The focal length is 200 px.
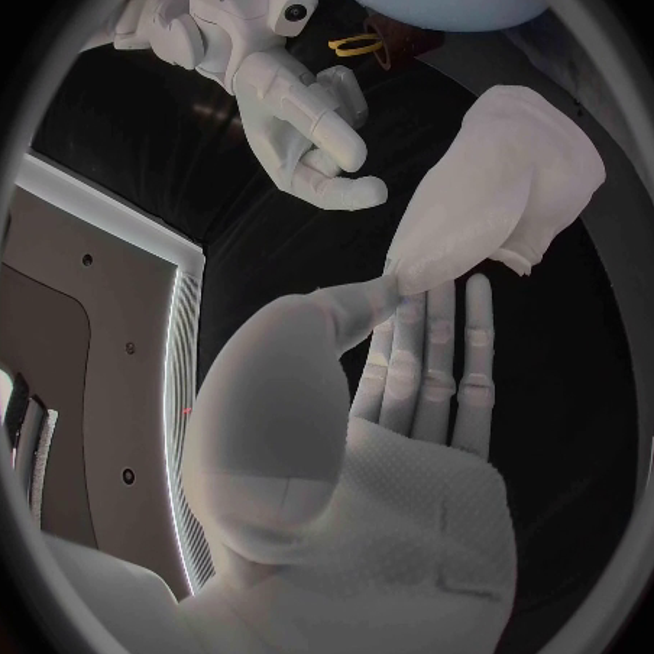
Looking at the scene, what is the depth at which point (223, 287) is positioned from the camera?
3.725 ft

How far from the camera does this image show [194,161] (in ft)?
2.876

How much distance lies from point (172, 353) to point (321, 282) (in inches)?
43.98

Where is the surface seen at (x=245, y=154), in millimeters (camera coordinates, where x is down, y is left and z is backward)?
(-826, 499, -961)

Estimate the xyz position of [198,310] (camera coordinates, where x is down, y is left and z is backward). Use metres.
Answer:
(-0.100, 0.960, -1.309)

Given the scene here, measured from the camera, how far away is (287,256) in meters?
0.831

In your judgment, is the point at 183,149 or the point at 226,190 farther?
the point at 226,190

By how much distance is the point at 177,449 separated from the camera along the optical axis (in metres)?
0.952

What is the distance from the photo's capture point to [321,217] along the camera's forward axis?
29.67 inches

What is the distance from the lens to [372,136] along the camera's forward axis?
65.3 cm

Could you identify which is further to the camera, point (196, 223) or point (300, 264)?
point (196, 223)

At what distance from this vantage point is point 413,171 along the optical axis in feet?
1.772

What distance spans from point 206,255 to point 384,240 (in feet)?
4.837

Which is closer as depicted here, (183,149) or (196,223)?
(183,149)

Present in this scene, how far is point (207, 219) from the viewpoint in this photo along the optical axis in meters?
1.255

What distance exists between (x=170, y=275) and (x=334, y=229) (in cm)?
124.8

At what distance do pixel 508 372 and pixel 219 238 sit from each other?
1.712 meters
